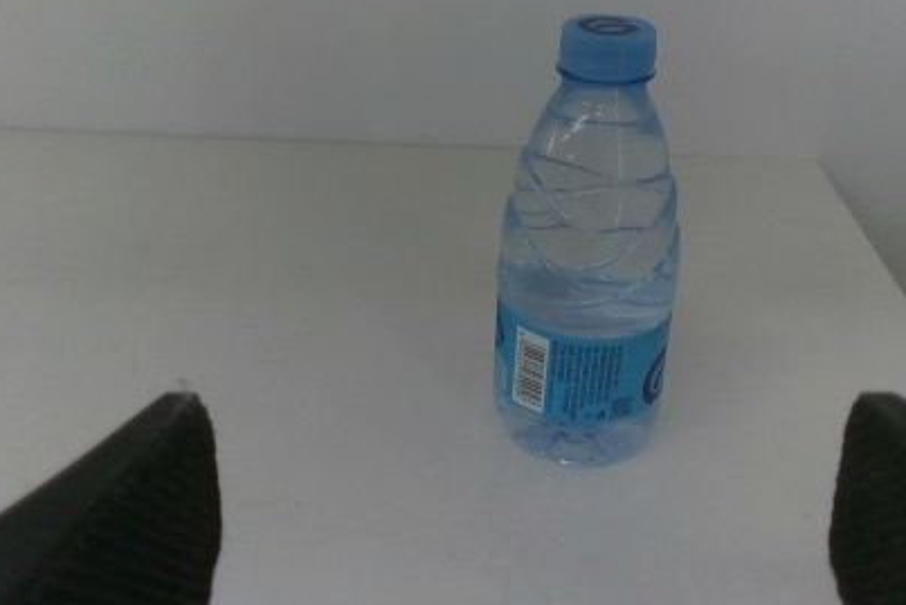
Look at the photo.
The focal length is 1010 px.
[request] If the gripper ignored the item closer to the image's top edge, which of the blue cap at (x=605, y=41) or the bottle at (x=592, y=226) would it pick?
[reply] the bottle
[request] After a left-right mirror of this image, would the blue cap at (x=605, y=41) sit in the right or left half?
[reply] left
